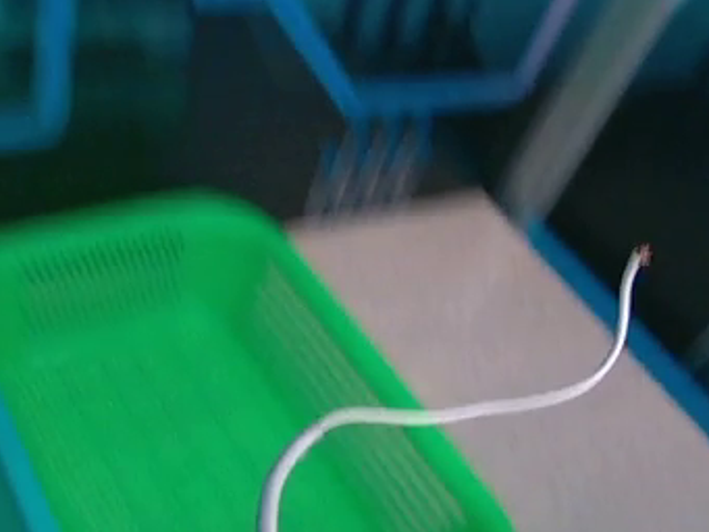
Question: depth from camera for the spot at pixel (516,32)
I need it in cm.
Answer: It's roughly 77.3 cm from the lens.

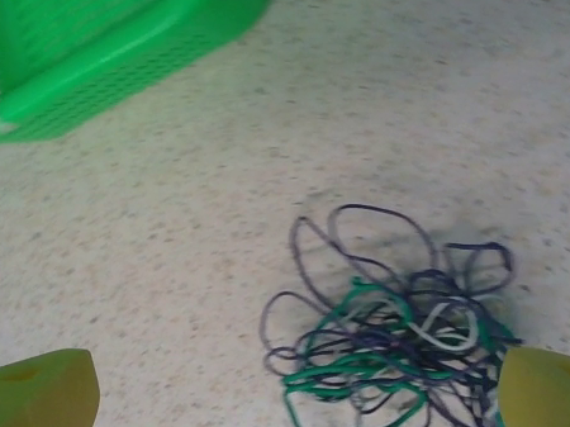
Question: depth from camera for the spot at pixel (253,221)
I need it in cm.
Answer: It's roughly 27.8 cm from the lens.

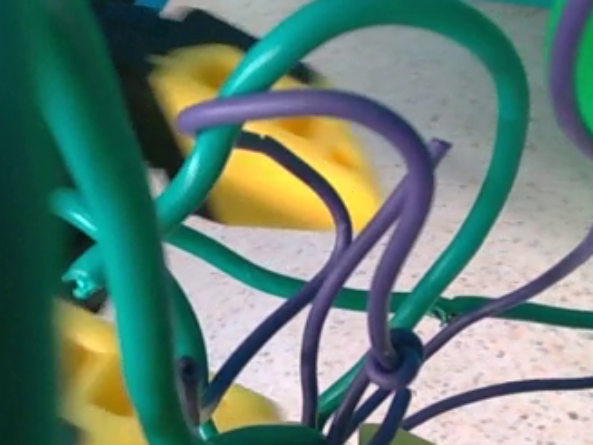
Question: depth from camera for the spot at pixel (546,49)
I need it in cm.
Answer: It's roughly 39.7 cm from the lens.

